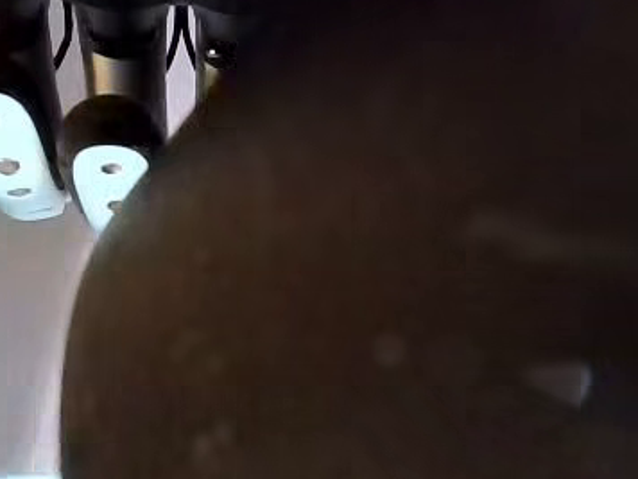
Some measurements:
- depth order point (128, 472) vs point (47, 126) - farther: Point (47, 126).
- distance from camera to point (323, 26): 6 centimeters.
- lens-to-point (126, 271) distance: 7 centimeters.
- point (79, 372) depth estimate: 7 centimeters.
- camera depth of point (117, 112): 10 centimeters.
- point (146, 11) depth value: 8 centimeters.
